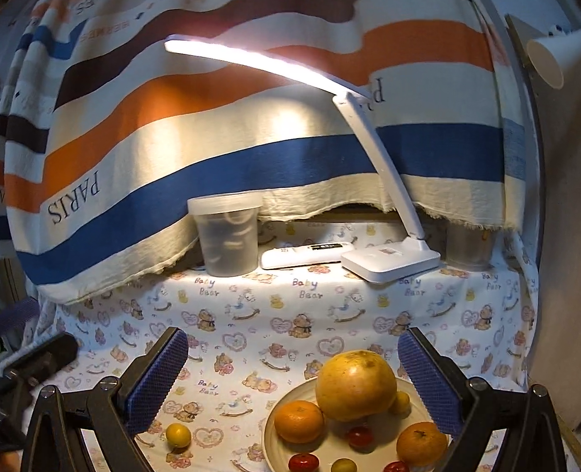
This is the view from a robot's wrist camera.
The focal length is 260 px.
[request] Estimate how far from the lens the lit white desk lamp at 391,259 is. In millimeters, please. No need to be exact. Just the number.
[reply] 296
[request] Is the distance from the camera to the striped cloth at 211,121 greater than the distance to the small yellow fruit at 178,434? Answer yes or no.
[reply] yes
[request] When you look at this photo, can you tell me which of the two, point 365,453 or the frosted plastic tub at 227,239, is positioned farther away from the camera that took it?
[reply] frosted plastic tub at 227,239
